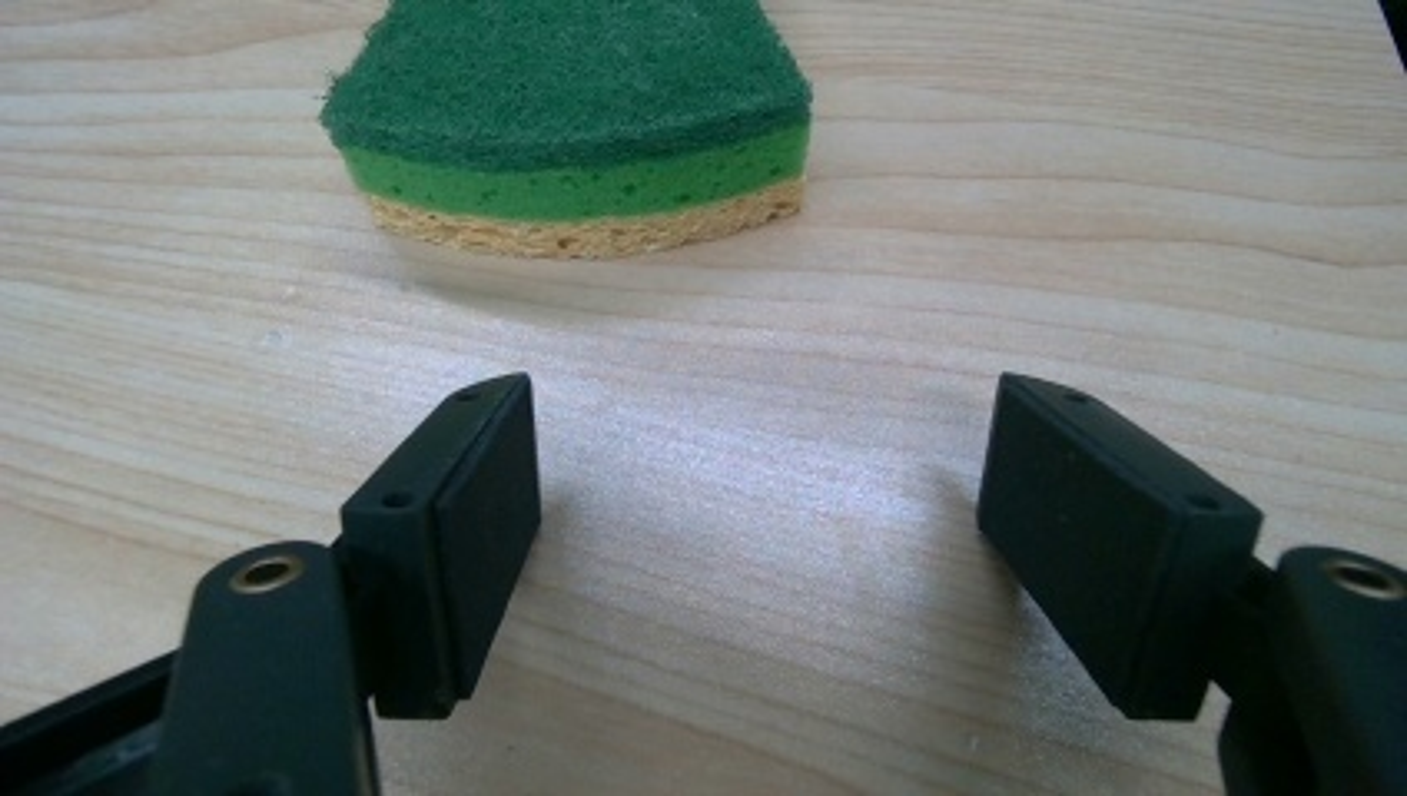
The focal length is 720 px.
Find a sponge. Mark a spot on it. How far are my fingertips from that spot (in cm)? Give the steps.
Where the fingertips would meet: at (759, 439), depth ≈ 11.2 cm
Sponge: at (572, 127), depth ≈ 10.9 cm
Forward = object depth - fingertip depth = 10.9 - 11.2 = -0.3 cm
Right of the fingertips ≈ -2.9 cm
Down from the fingertips ≈ -4.8 cm
Distance = √(forward² + right² + down²) = √((-0.3)² + (-2.9)² + (-4.8)²) = 5.6 cm
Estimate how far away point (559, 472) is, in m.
0.111
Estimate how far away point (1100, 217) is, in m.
0.135
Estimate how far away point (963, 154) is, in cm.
14.3
